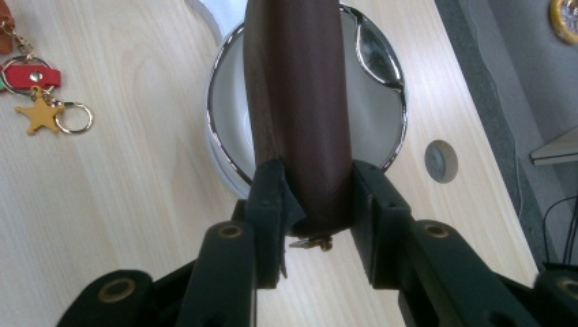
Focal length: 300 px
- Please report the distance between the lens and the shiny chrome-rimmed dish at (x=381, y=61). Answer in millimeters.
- It's roughly 172 millimeters from the lens.
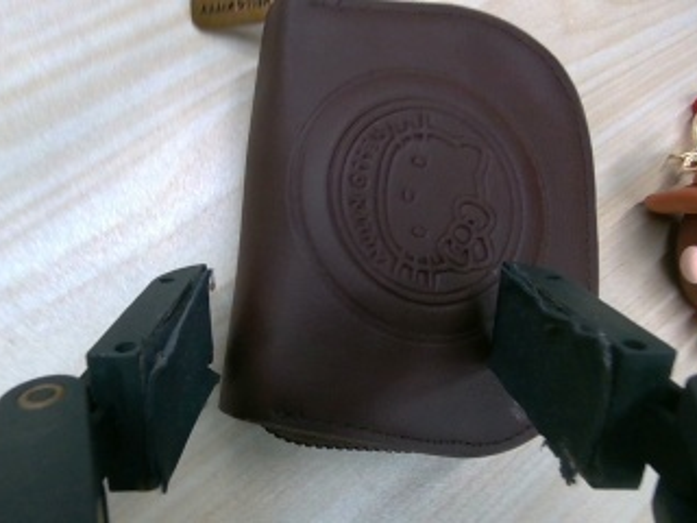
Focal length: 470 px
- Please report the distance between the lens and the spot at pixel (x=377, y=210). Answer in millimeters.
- It's roughly 106 millimeters from the lens.
